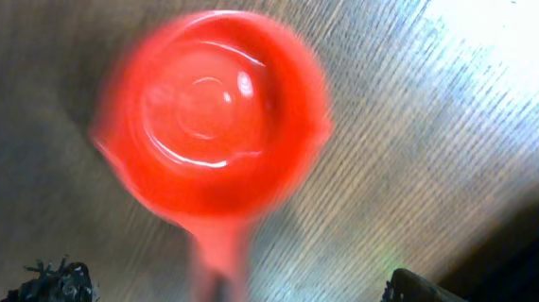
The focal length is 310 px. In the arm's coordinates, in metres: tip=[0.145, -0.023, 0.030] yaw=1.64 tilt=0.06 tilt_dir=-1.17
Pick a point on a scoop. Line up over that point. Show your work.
Scoop: at (212, 127)
Spot straight below the gripper: (247, 218)
Gap right in the image ≈ -0.013 m
Gap up in the image ≈ 0.037 m
Image right, in the arm's axes = (cos(yaw), sin(yaw)) = (cos(1.64), sin(1.64)) = (-0.069, 0.998)
Image up, in the arm's axes = (-sin(yaw), cos(yaw)) = (-0.998, -0.069)
Move = gap right × image right + gap up × image up = -0.013 × (-0.069, 0.998) + 0.037 × (-0.998, -0.069) = (-0.036, -0.016) m
Goal = tip + move = (0.145, -0.023) + (-0.036, -0.016) = (0.109, -0.039) m
Length of the move = √((-0.036)² + (-0.016)²) = 0.039 m
Lined up already (within 0.02 m)? 0.039 ≥ 0.02, so no
